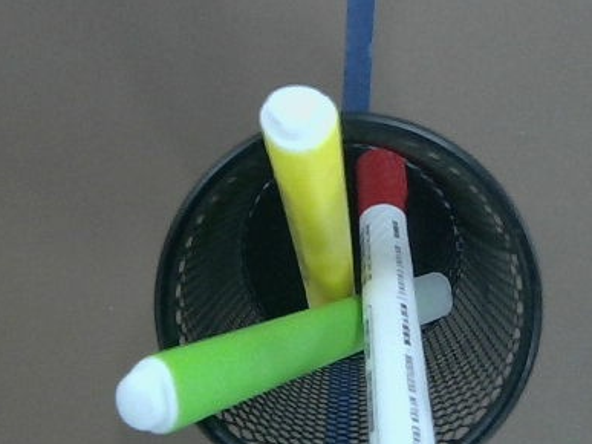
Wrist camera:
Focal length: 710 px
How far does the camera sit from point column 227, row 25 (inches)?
10.3 inches

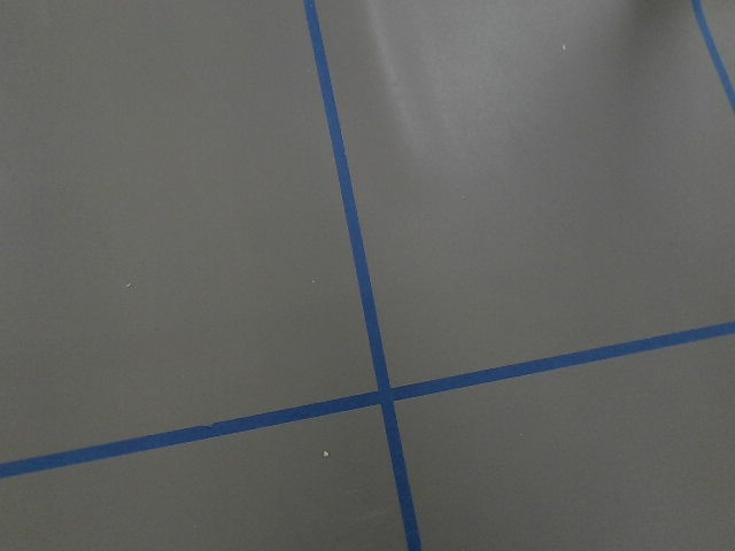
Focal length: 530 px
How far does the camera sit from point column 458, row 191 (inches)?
18.3 inches

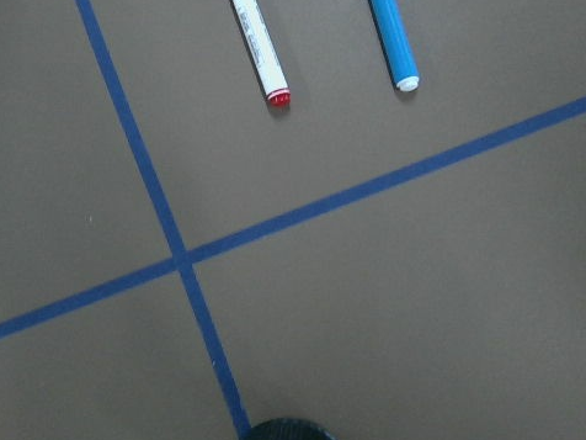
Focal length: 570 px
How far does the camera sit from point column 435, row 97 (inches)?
15.1 inches

